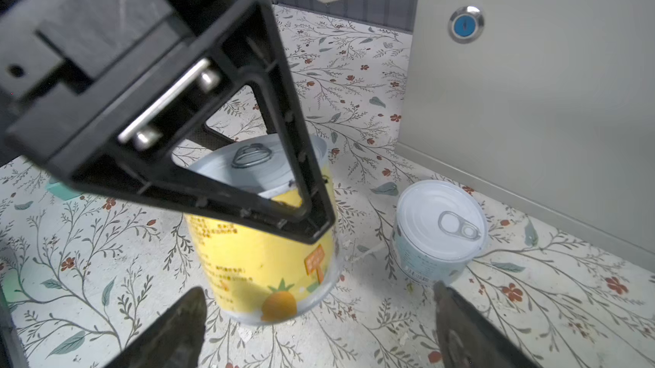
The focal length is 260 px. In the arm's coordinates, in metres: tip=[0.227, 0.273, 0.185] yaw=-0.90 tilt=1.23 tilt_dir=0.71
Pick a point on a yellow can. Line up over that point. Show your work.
Yellow can: pixel (272, 276)
Going straight down, the gripper lands at: (340, 366)
Offset right in the picture ≈ -0.021 m
Offset up in the picture ≈ 0.013 m
Picture right, in the arm's axes = (cos(yaw), sin(yaw)) = (cos(-0.90), sin(-0.90)) = (0.622, -0.783)
Picture up, in the arm's axes = (-sin(yaw), cos(yaw)) = (0.783, 0.622)
Move = offset right * picture right + offset up * picture up = -0.021 * (0.622, -0.783) + 0.013 * (0.783, 0.622) = (-0.003, 0.025) m
Target = tip + move = (0.227, 0.273) + (-0.003, 0.025) = (0.224, 0.298) m
Length of the move = sqrt((-0.003)^2 + 0.025^2) = 0.025 m
Lined up before moving (within 0.02 m)? 0.025 >= 0.02, so no
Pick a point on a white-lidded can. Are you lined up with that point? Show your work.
White-lidded can: pixel (441, 228)
Going straight down, the gripper lands at: (340, 366)
Offset right in the picture ≈ 0.095 m
Offset up in the picture ≈ 0.081 m
Picture right, in the arm's axes = (cos(yaw), sin(yaw)) = (cos(-0.90), sin(-0.90)) = (0.622, -0.783)
Picture up, in the arm's axes = (-sin(yaw), cos(yaw)) = (0.783, 0.622)
Move = offset right * picture right + offset up * picture up = 0.095 * (0.622, -0.783) + 0.081 * (0.783, 0.622) = (0.123, -0.024) m
Target = tip + move = (0.227, 0.273) + (0.123, -0.024) = (0.350, 0.249) m
Length of the move = sqrt(0.123^2 + (-0.024)^2) = 0.125 m
Lined up (within 0.02 m)? 0.125 >= 0.02, so no
